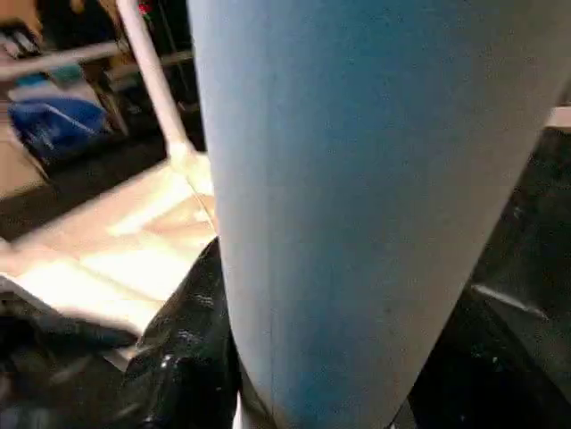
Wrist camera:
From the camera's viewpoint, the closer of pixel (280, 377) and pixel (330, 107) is pixel (330, 107).
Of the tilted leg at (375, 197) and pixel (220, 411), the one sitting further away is pixel (220, 411).
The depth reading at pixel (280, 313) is 2.4 inches.
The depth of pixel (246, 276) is 2.4 inches.
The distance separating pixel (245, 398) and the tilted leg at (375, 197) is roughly 2.3 inches.
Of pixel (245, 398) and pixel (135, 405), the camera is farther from pixel (245, 398).
